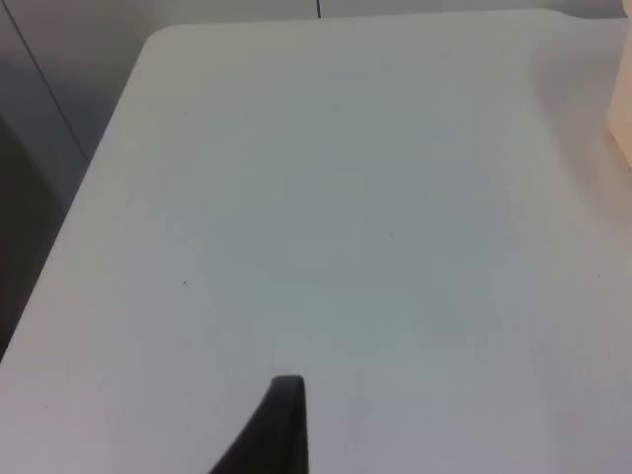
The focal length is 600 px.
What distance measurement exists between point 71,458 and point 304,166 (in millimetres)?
314

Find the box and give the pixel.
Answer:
(622, 118)

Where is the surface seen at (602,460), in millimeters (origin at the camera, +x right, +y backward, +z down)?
(171, -370, 129)

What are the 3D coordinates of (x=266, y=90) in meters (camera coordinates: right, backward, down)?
(-0.059, -0.665, -0.173)

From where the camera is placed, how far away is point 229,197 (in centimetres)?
55.1

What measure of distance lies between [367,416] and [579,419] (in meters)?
0.133

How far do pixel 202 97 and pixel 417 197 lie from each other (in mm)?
279

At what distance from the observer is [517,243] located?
0.488 m

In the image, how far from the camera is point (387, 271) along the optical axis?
1.570 ft

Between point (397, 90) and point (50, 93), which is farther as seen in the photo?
point (50, 93)

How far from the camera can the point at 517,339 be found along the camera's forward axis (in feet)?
1.407

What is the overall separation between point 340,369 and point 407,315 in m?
0.067

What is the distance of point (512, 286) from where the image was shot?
459 millimetres

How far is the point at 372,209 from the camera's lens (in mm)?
526

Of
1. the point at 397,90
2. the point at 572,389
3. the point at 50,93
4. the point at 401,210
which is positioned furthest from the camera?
the point at 50,93

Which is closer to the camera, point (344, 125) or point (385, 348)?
point (385, 348)

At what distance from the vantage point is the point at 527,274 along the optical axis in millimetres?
467

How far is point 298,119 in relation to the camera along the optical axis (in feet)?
2.046
